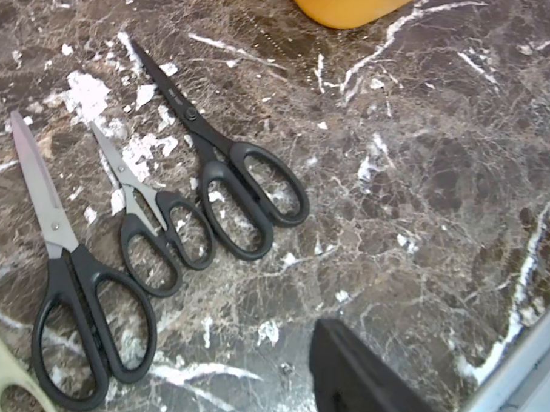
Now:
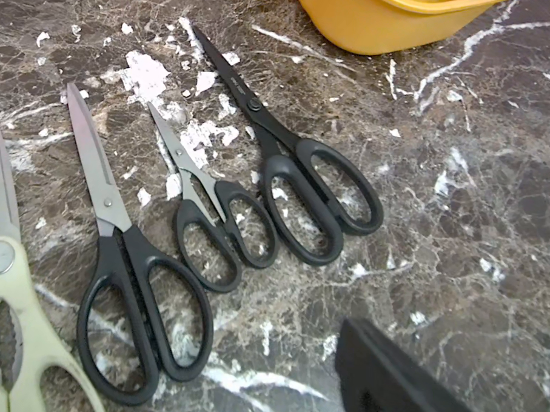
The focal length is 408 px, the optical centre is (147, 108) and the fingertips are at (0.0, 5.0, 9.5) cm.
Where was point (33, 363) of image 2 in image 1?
out of view
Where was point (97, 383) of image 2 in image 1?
[53, 395]
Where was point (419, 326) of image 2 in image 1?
[343, 303]
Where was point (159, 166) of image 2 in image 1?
[104, 183]
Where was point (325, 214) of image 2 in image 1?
[257, 212]
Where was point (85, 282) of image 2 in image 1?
[38, 303]
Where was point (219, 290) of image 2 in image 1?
[162, 295]
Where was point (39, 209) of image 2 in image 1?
out of view
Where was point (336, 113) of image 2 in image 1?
[268, 113]
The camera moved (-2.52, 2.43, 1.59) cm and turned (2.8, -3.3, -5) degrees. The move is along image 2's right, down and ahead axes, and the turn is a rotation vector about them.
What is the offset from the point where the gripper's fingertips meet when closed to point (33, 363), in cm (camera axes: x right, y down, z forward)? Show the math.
Same point in image 1: out of view, so can't triangulate
Estimated depth ≈ 18.2 cm
Right of the camera ≈ -5.1 cm
Down from the camera ≈ 10.7 cm
Offset = (right, down, depth) − fingertips = (-5.1, 10.7, 18.2) − (0.0, 5.0, 9.5) = (-5.1, 5.7, 8.7) cm
Between the fingers? no
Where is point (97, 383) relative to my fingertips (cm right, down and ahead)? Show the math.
Same point in image 1: (53, 395)
Lens distortion: small
Corrected for the turn = (53, 395) rotated by (-2.8, 3.3, 5) degrees = (49, 413)
Parallax in x = 49 − 97 = -48 px
Pixels from centre = 49 − 147 = -98 px
Depth = (focal length × move right − pixels from centre × move ahead) ÷ parallax = (408 × (-2.52) − (-98) × 1.59) ÷ (-48) = (-1028.16 − (-155.82)) ÷ (-48) = -872.34 ÷ (-48) = 18.2 cm
Right of the camera ≈ -2.2 cm
Down from the camera ≈ 11.5 cm
Offset = (right, down, depth) − fingertips = (-2.2, 11.5, 18.2) − (0.0, 5.0, 9.5) = (-2.2, 6.5, 8.7) cm
Between the fingers? no
